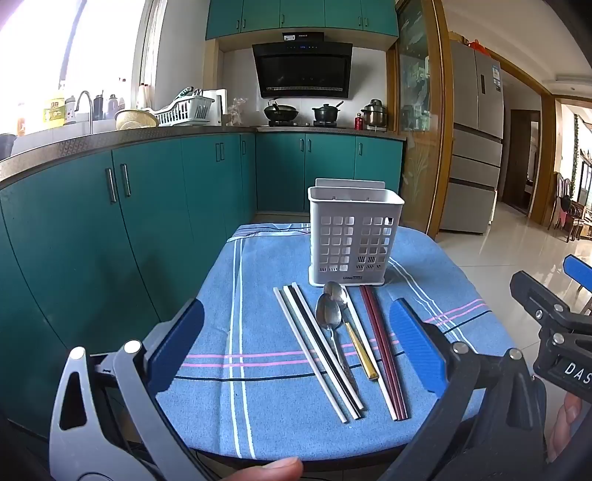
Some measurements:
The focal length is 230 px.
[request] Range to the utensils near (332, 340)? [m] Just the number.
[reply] 0.277
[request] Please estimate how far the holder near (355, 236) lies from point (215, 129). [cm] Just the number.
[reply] 105.0
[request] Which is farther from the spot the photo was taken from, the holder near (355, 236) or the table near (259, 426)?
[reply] holder
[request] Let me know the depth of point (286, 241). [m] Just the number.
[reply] 0.528
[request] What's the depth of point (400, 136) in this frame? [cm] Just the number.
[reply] 168.1
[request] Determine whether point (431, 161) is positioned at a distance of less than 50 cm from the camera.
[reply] no
